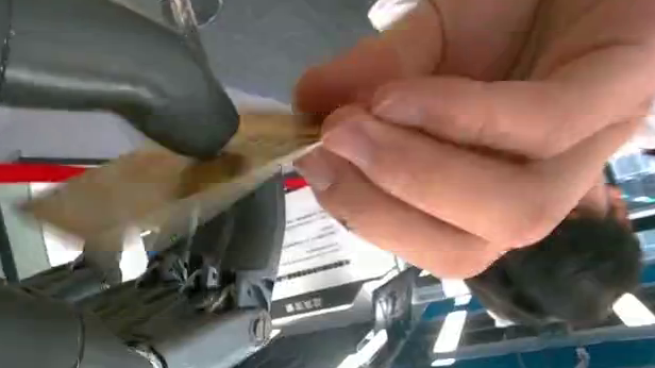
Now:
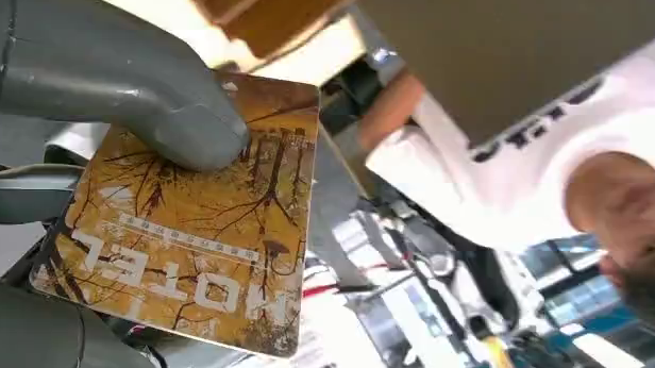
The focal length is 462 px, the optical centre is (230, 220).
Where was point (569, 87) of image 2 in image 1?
out of view
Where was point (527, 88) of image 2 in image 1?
out of view
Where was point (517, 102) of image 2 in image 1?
out of view
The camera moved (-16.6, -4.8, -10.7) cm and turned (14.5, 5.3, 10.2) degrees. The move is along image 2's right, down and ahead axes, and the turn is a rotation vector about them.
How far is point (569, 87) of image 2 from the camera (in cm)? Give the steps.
Same point in image 1: out of view, so can't triangulate
Depth ≈ 31.0 cm
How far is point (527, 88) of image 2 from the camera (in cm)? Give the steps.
Same point in image 1: out of view, so can't triangulate
Depth ≈ 32.5 cm
